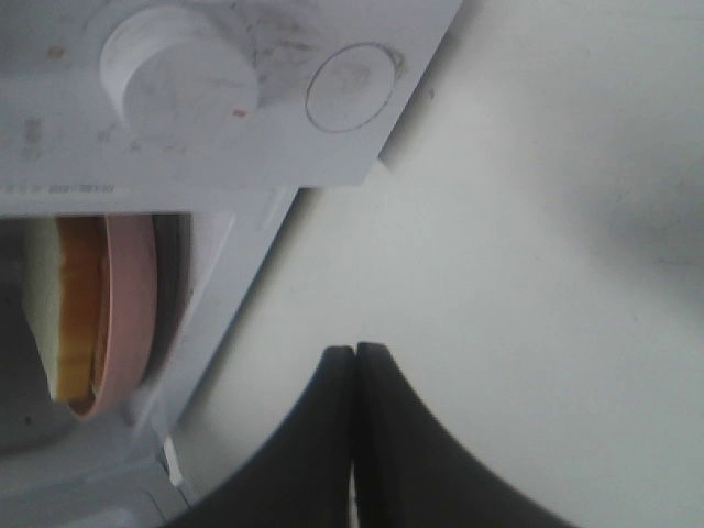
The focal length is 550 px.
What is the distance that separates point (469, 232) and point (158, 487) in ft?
1.172

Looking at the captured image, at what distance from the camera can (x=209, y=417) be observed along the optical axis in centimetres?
40.4

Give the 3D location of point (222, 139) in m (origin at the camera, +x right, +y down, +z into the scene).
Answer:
(-0.037, -0.030, 0.157)

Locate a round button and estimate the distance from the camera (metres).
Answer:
(349, 85), 0.188 metres

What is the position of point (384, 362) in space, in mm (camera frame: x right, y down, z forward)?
(6, 23, 106)

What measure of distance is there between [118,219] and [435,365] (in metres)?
0.183

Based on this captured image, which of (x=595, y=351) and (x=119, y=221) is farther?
(x=119, y=221)

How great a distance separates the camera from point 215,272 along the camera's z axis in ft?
0.958

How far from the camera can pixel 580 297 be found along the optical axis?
0.598 feet

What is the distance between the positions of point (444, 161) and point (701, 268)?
9.9cm

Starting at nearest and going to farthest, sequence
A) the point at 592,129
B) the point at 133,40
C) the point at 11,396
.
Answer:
the point at 133,40 → the point at 592,129 → the point at 11,396

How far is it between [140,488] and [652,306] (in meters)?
0.408

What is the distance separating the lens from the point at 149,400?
1.215 ft

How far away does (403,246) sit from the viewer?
24.4 centimetres

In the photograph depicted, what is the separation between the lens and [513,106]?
196mm

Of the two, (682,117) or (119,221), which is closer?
(682,117)

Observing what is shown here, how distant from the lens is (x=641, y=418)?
0.556 feet

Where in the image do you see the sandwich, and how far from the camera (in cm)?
(55, 308), 32.0 cm

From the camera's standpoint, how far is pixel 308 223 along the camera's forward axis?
0.977 feet
